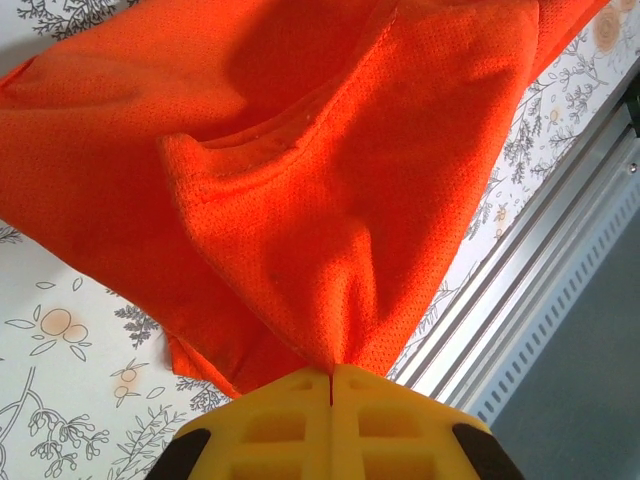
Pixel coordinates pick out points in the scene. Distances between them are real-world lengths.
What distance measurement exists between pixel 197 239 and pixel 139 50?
0.104m

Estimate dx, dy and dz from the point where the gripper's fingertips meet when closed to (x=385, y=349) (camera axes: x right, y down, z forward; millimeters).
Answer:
(14, -7, 3)

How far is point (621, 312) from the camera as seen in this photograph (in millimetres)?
427

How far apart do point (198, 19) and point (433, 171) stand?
4.93 inches

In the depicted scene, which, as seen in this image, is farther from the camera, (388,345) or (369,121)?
(369,121)

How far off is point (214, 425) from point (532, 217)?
0.331m

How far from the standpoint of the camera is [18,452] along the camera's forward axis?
17.9 cm

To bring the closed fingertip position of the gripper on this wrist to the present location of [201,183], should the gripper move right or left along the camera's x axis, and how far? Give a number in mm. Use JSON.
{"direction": "left", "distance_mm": 33}

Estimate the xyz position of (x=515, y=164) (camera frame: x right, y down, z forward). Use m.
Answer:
(0.151, -0.060, 0.305)

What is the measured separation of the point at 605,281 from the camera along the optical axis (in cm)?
40.0

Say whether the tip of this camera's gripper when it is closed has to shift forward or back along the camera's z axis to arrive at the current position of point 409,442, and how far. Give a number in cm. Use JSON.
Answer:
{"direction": "back", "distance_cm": 3.4}

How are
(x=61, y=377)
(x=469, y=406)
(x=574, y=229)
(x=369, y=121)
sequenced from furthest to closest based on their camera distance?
1. (x=574, y=229)
2. (x=469, y=406)
3. (x=61, y=377)
4. (x=369, y=121)

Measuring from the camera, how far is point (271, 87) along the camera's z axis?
0.529 ft

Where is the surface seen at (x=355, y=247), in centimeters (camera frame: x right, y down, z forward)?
(0.9, 0.2, 10.7)

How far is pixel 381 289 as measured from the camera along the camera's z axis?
0.103 m

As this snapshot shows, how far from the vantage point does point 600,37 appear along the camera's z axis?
328 mm

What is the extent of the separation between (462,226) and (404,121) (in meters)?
0.044

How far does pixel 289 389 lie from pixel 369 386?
16 mm

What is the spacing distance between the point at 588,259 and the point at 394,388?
38.8cm

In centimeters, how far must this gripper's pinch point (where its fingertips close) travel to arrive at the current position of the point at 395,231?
4.5

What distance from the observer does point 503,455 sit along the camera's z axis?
57 mm

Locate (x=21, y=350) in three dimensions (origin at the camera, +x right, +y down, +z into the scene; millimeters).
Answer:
(-135, 49, 173)

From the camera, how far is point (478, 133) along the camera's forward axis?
121 millimetres

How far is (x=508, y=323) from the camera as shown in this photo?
33.5 cm

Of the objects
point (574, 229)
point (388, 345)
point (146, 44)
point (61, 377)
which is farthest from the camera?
point (574, 229)

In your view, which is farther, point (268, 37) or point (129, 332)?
point (129, 332)

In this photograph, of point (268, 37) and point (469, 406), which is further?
point (469, 406)
